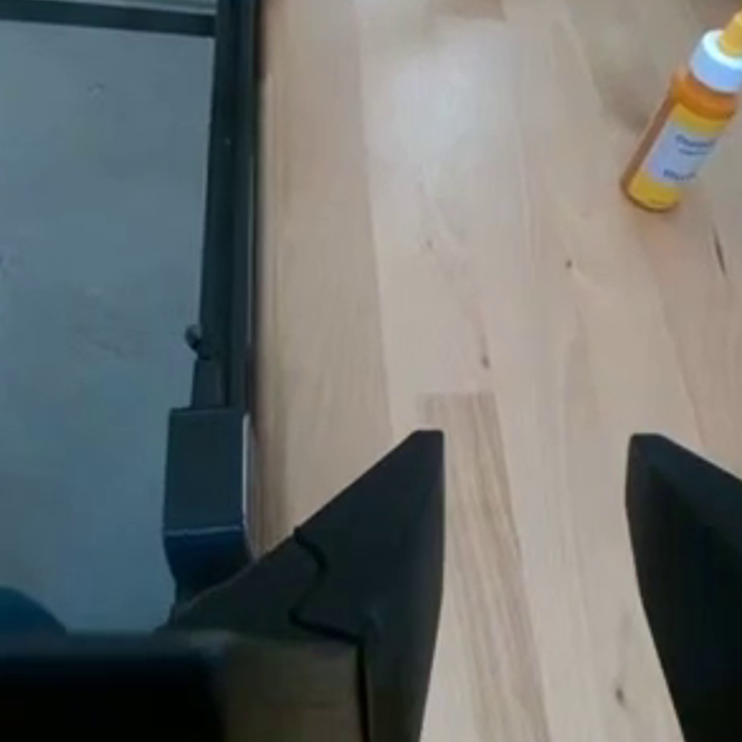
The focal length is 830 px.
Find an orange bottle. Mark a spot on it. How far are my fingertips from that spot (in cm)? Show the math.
Where the fingertips would meet: at (545, 470), depth ≈ 10.9 cm
Orange bottle: at (692, 117), depth ≈ 39.2 cm
Ahead = object depth - fingertip depth = 39.2 - 10.9 = 28.3 cm
Right of the fingertips ≈ 9.8 cm
Down from the fingertips ≈ -12.0 cm
Straight-line distance = √(ahead² + right² + down²) = √(28.3² + 9.8² + (-12.0)²) = 32.3 cm
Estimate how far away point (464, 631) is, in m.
0.30
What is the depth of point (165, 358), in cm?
124.9
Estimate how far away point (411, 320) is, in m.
0.37
